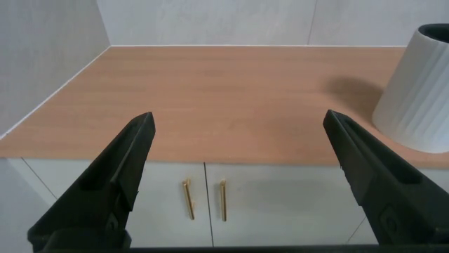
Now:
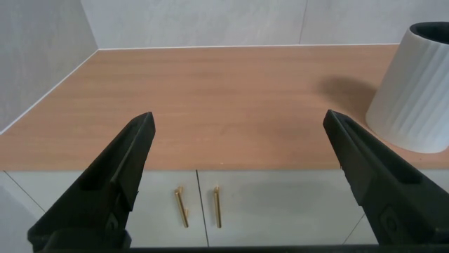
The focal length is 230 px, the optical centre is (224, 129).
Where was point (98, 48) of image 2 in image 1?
[110, 44]
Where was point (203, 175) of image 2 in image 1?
[211, 168]
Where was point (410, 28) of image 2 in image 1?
[419, 29]
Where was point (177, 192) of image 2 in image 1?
[185, 183]
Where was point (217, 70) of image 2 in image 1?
[226, 68]
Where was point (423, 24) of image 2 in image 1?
[432, 26]
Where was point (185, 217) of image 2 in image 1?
[191, 209]
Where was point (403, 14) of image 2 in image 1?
[413, 16]
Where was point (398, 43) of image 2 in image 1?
[406, 45]
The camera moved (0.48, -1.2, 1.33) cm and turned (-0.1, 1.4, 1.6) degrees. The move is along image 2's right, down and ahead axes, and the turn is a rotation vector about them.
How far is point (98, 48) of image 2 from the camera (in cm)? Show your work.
In image 1: (110, 44)
Lens distortion: small
Without the rotation = (110, 44) rotated by (0.1, -1.4, -1.6) degrees = (100, 46)
Shift in x = 100 - 98 = 2 px, too small to triangulate
Depth ~ 90.7 cm
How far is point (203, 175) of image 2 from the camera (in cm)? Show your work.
In image 1: (211, 168)
Lens distortion: small
Without the rotation = (211, 168) rotated by (0.1, -1.4, -1.6) degrees = (206, 168)
Shift in y = 168 - 175 = -7 px, too small to triangulate
Depth ~ 46.8 cm
